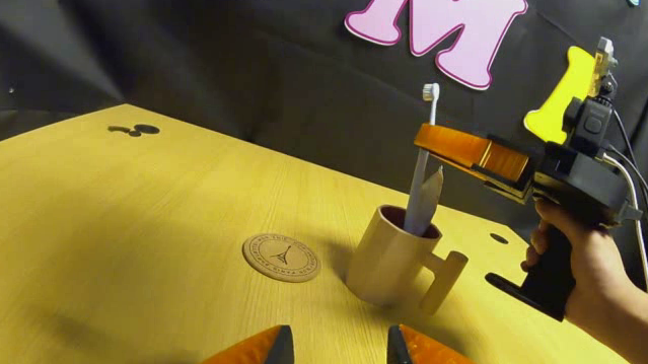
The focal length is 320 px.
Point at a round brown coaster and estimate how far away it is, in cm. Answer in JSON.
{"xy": [281, 257], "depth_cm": 35.0}
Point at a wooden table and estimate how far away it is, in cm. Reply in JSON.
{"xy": [105, 261], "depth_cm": 22.2}
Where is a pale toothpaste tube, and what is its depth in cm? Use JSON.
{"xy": [426, 207], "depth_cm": 32.6}
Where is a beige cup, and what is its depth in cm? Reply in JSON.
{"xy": [394, 261], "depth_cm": 32.3}
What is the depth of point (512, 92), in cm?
66.6
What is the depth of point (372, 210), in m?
0.613
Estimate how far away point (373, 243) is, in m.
0.330
